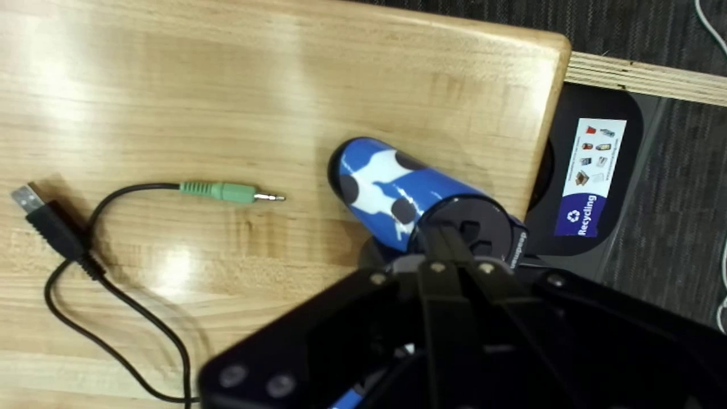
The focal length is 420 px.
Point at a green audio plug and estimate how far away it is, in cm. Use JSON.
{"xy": [219, 191], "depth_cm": 20.4}
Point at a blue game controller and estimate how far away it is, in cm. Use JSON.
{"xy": [422, 196], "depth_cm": 16.8}
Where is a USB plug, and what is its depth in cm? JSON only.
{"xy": [56, 230], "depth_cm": 20.5}
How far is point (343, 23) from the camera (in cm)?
18.9
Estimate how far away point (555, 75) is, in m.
0.199
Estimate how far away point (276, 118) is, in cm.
20.2
